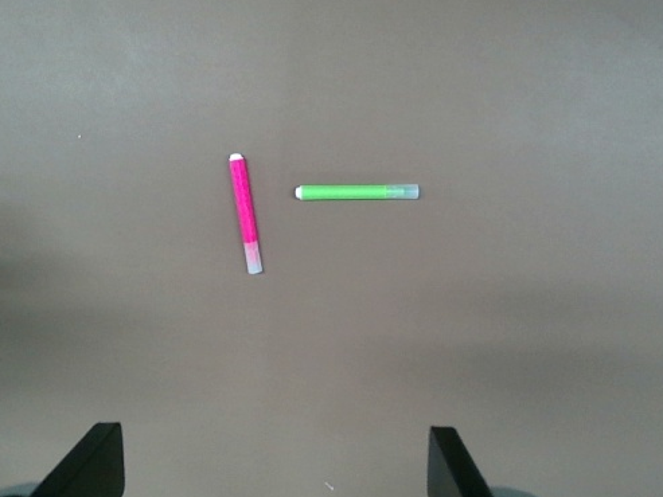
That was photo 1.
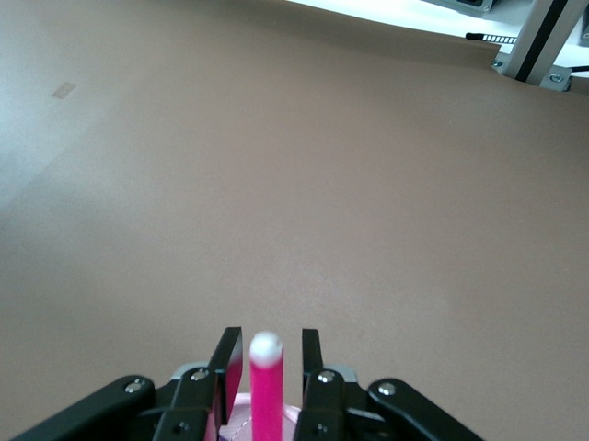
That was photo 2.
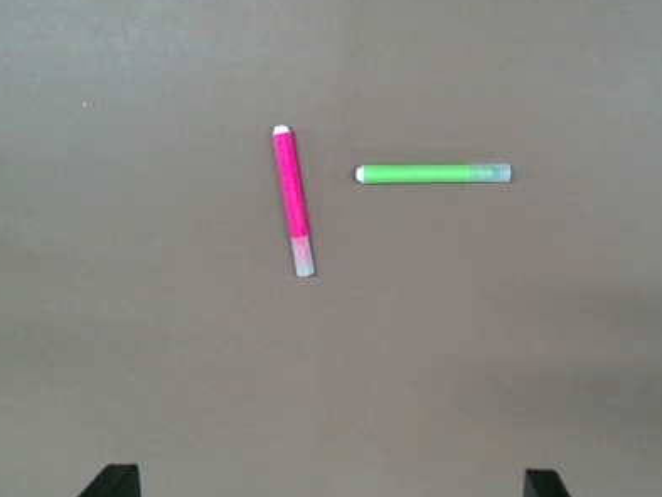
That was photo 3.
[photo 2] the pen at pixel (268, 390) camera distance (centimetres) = 13
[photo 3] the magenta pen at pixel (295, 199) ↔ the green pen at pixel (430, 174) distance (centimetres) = 12
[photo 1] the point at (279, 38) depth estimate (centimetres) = 54
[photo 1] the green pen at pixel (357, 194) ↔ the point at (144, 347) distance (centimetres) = 31
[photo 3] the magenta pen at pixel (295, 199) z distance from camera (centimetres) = 57
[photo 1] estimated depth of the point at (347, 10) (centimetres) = 54
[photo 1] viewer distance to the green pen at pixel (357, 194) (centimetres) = 57
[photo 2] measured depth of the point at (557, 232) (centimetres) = 30
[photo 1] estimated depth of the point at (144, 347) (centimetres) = 61
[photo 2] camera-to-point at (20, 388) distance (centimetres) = 30
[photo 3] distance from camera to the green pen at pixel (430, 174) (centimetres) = 56
